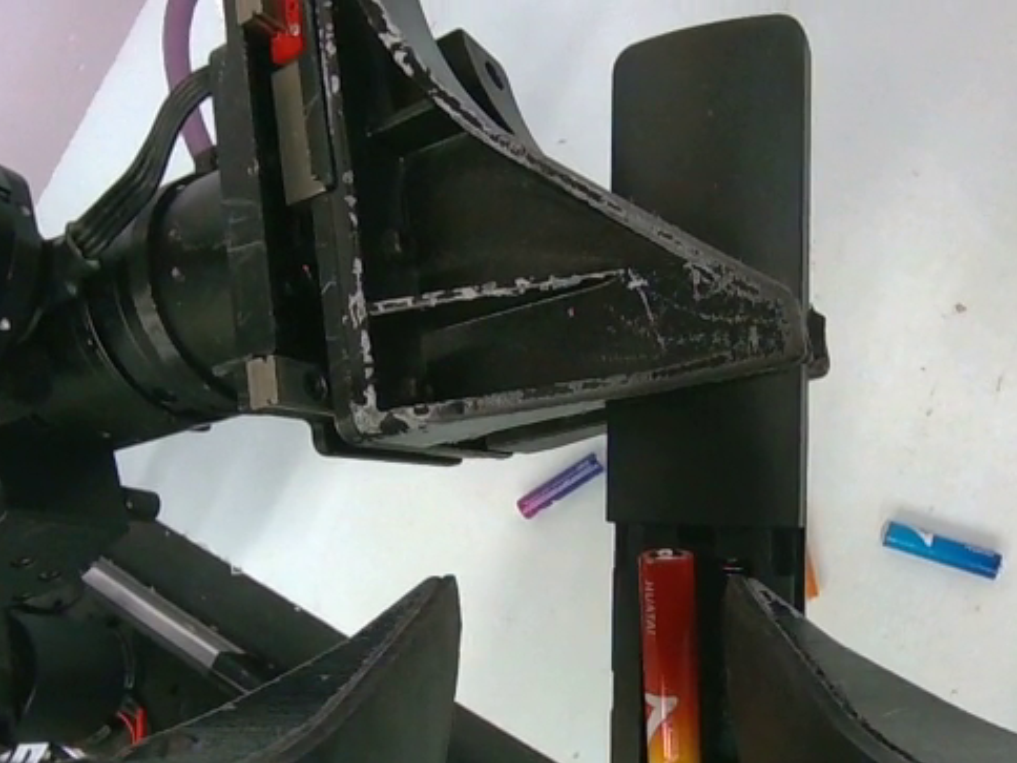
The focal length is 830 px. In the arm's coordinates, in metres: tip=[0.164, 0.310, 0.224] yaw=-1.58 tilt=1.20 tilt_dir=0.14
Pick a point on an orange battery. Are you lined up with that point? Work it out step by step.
Orange battery: pixel (669, 642)
Spot straight below the gripper: (612, 607)
Gap right in the picture ≈ 0.012 m
Gap up in the picture ≈ -0.008 m
Picture right, in the arm's axes = (cos(yaw), sin(yaw)) = (cos(-1.58), sin(-1.58)) = (-0.009, -1.000)
Picture up, in the arm's axes = (-sin(yaw), cos(yaw)) = (1.000, -0.009)
Move = gap right × picture right + gap up × picture up = 0.012 × (-0.009, -1.000) + (-0.008) × (1.000, -0.009) = (-0.008, -0.012) m
New position = tip + move = (0.164, 0.310) + (-0.008, -0.012) = (0.156, 0.298) m
Distance to move = √((-0.008)² + (-0.012)²) = 0.014 m
Lined up (within 0.02 m)? 0.014 < 0.02, so yes
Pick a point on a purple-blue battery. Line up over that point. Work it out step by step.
Purple-blue battery: pixel (921, 543)
Spot straight below the gripper: (612, 607)
Gap right in the picture ≈ 0.062 m
Gap up in the picture ≈ 0.049 m
Picture right, in the arm's axes = (cos(yaw), sin(yaw)) = (cos(-1.58), sin(-1.58)) = (-0.009, -1.000)
Picture up, in the arm's axes = (-sin(yaw), cos(yaw)) = (1.000, -0.009)
Move = gap right × picture right + gap up × picture up = 0.062 × (-0.009, -1.000) + 0.049 × (1.000, -0.009) = (0.048, -0.062) m
New position = tip + move = (0.164, 0.310) + (0.048, -0.062) = (0.212, 0.248) m
Distance to move = √(0.048² + (-0.062)²) = 0.078 m
Lined up before moving (within 0.02 m)? 0.078 ≥ 0.02, so no
